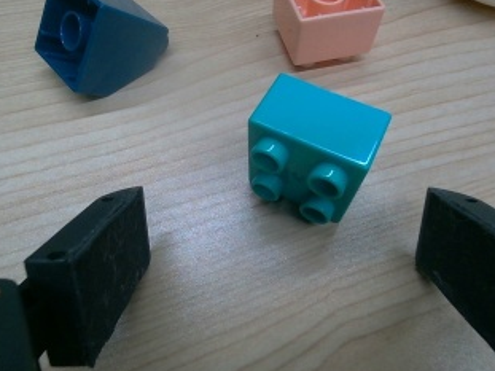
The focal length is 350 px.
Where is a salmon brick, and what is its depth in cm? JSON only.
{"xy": [327, 24], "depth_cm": 12.0}
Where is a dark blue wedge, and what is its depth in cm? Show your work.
Pixel: (99, 40)
Endpoints: (35, 47), (166, 47)
Span in the image = 166 − 35 = 131 px
Real span ≈ 4.7 cm
Distance from the camera = focal length × real span ÷ span in the image = 350 × 4.7 ÷ 131 = 12.6 cm
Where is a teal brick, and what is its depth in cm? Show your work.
Pixel: (319, 147)
Endpoints: (249, 125), (366, 174)
Span in the image = √((366 − 249)² + (174 − 125)²) = 127 px
Real span ≈ 3.1 cm
Distance from the camera = focal length × real span ÷ span in the image = 350 × 3.1 ÷ 127 = 8.5 cm
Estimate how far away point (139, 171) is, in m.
0.117
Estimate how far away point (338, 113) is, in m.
0.088
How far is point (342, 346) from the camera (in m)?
0.091
